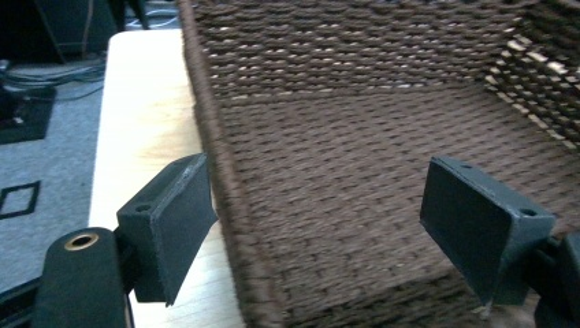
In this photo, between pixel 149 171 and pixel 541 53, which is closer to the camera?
pixel 149 171

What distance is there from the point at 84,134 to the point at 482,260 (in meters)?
1.308

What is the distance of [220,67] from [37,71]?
54.73 inches

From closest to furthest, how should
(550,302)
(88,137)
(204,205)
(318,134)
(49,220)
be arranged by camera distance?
(550,302) < (204,205) < (318,134) < (49,220) < (88,137)

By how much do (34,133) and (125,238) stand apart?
1338 millimetres

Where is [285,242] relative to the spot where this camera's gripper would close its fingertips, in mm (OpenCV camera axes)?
(-13, 51, 108)

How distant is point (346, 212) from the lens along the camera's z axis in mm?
242

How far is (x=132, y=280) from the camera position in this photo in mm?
67

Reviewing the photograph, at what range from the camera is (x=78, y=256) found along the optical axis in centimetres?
5.9

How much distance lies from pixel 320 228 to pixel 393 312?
0.074m

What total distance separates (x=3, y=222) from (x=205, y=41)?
39.26 inches

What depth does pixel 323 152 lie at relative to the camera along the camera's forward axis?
282 millimetres

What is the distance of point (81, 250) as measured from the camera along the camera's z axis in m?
0.060

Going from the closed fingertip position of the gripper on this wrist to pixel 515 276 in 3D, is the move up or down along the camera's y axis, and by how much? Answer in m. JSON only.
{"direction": "down", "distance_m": 0.020}

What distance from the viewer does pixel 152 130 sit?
0.940 feet

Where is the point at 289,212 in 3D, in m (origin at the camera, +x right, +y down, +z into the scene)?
(-0.001, 0.038, 0.237)

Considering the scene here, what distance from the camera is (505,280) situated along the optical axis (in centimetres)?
7.1

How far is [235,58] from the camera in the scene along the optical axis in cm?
26.8

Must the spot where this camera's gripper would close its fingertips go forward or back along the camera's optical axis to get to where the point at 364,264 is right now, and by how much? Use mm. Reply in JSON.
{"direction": "forward", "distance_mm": 103}

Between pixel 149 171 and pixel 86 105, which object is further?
pixel 86 105

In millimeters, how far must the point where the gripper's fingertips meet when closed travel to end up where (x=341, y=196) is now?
144

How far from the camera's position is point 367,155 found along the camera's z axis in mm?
286

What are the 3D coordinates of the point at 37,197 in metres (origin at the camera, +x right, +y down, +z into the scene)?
(-0.778, 0.102, 0.907)

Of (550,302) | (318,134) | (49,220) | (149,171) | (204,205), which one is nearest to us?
(550,302)

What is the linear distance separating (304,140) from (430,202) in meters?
0.195

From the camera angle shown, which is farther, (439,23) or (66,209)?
(66,209)

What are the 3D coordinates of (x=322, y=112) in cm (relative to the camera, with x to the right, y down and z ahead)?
(3.4, -5.6, 32.0)
